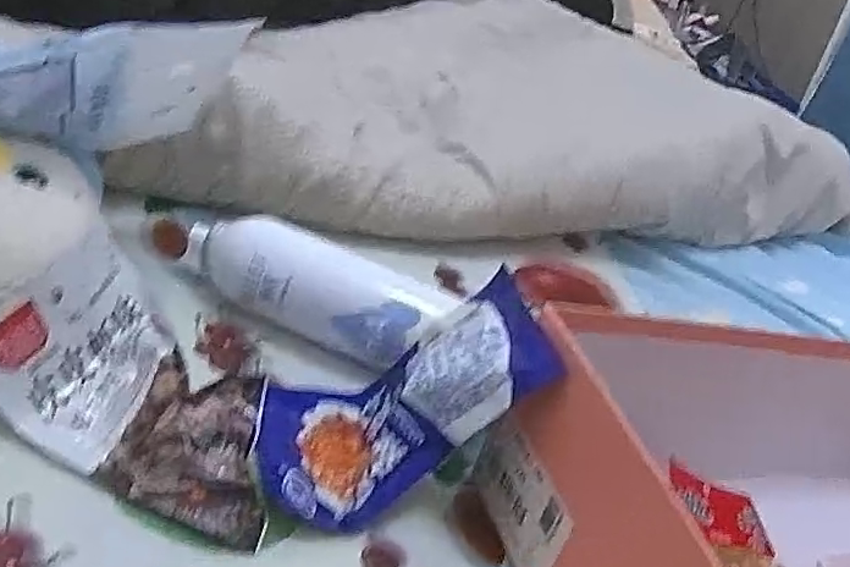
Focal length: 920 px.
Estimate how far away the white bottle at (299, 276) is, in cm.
54.6
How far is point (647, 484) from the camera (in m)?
0.355
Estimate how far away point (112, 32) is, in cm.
42.8
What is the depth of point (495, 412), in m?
0.430
